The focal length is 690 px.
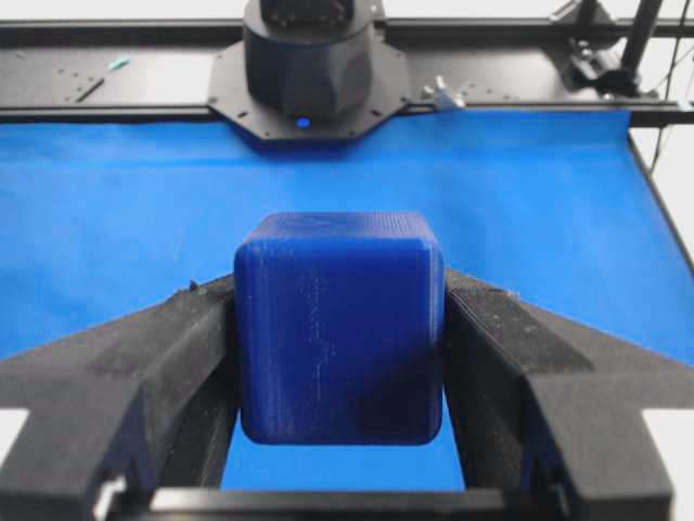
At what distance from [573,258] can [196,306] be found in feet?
1.606

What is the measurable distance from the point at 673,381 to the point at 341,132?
557mm

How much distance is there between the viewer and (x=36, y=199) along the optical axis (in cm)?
60.2

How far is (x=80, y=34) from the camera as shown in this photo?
0.773 metres

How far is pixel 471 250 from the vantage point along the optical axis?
0.569 meters

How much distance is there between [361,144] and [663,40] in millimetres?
410

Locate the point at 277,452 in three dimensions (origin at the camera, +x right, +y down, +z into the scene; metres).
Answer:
(-0.038, 0.128, 0.452)

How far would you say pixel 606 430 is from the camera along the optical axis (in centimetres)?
8.7

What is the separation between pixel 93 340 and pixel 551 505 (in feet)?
0.231

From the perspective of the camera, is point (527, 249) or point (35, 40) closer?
point (527, 249)

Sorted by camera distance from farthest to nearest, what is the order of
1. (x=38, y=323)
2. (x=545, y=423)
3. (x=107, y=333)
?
(x=38, y=323) > (x=107, y=333) > (x=545, y=423)

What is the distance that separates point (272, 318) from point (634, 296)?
480 millimetres

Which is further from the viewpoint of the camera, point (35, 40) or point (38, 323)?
point (35, 40)

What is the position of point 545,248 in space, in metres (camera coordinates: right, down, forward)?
(0.175, -0.007, 0.572)

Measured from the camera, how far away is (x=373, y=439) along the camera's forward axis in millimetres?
132

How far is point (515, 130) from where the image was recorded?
658 mm

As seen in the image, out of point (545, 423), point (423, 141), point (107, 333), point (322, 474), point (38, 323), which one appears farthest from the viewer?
point (423, 141)

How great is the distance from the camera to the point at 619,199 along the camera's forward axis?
61.2 centimetres

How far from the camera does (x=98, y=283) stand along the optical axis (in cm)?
54.1

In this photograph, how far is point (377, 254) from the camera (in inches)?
4.94

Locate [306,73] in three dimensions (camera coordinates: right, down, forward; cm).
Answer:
(-2.6, -16.4, 61.7)

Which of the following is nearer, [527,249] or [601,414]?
[601,414]

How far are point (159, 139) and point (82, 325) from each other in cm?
21.4
